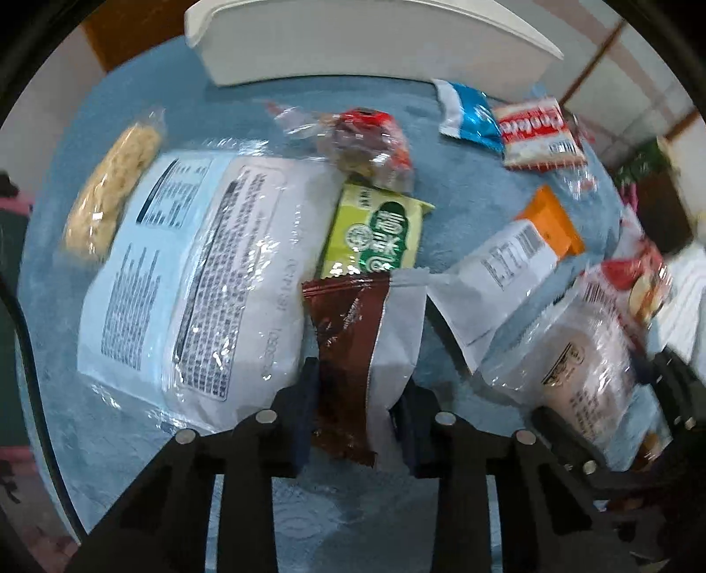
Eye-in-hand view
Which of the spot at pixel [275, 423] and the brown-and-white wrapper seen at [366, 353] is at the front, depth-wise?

the spot at pixel [275, 423]

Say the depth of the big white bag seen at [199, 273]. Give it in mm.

109 millimeters

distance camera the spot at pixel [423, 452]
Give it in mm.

63 millimeters

